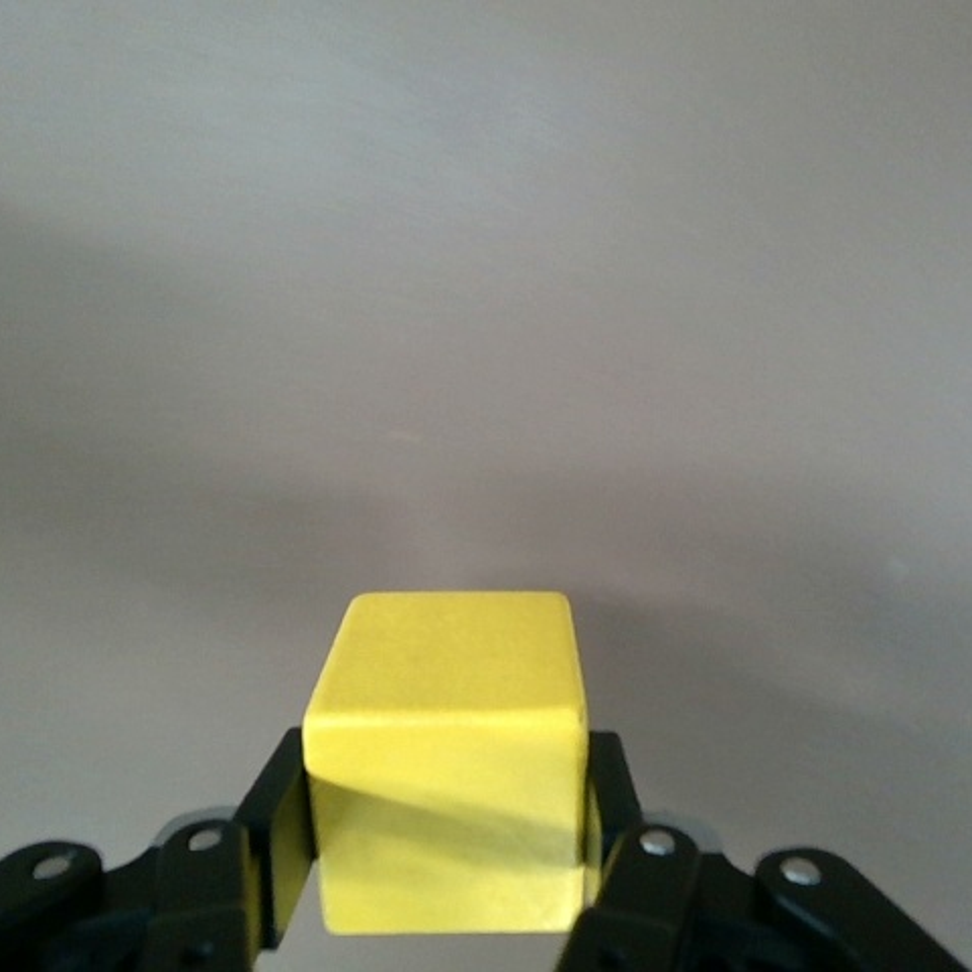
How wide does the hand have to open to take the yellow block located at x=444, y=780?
4.9 centimeters
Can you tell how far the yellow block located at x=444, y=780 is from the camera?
13.5 centimeters
